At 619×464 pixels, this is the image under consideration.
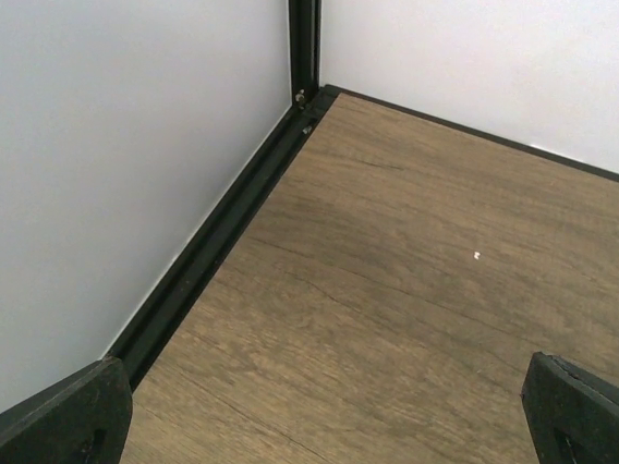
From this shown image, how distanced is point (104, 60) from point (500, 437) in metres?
0.390

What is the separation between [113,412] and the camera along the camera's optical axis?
0.295 feet

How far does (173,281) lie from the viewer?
43.6 cm

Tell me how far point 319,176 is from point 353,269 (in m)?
0.117

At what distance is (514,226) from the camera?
1.390ft

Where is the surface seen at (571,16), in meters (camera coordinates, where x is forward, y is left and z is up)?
(0.389, -0.248, 0.204)

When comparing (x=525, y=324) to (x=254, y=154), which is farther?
(x=254, y=154)

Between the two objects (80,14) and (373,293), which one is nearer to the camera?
(80,14)

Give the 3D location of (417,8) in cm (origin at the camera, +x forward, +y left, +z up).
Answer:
(44.9, -11.7, 24.1)

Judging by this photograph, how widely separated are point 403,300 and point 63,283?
27.4 cm

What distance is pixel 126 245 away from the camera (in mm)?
377

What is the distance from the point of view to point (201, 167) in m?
0.441

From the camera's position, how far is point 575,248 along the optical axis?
1.339 feet

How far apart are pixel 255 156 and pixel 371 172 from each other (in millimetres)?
155

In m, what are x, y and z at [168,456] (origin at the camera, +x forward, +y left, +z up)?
(0.309, 0.101, -0.161)

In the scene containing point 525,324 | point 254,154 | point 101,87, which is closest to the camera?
point 101,87

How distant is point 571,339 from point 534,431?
323mm

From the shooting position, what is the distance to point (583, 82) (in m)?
0.428

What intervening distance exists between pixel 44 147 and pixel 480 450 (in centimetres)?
36.3

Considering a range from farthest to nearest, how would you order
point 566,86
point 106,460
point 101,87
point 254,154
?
point 254,154 → point 566,86 → point 101,87 → point 106,460

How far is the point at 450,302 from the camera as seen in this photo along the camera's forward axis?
37.7cm

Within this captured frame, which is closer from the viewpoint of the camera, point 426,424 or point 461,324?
point 426,424

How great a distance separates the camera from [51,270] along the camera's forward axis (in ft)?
1.014
